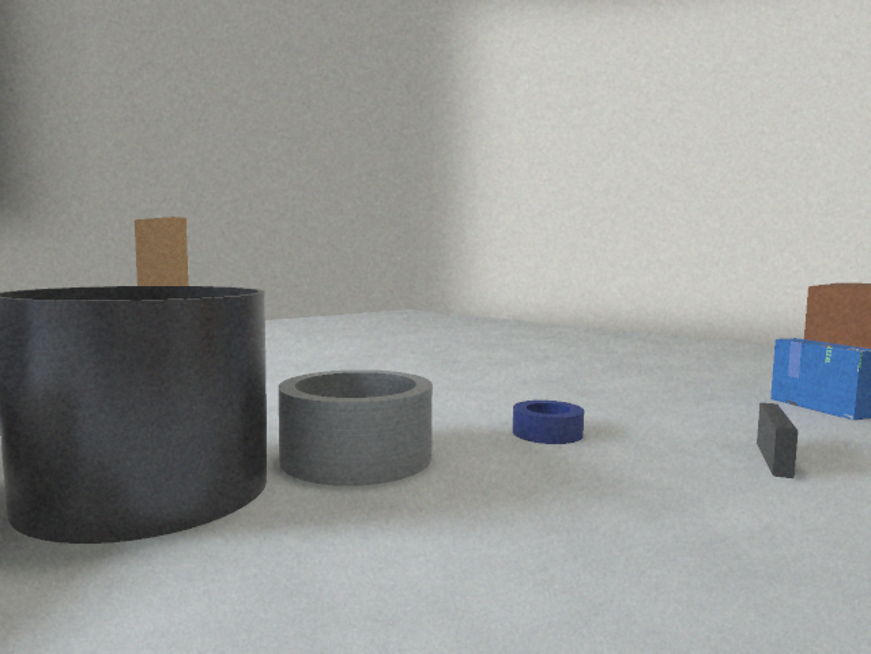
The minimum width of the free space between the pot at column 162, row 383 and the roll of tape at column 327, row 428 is 0.4 inches.
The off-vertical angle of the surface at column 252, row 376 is 0°.
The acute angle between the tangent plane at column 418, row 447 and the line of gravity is 0°.
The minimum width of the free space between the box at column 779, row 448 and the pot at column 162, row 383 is 11.7 inches.
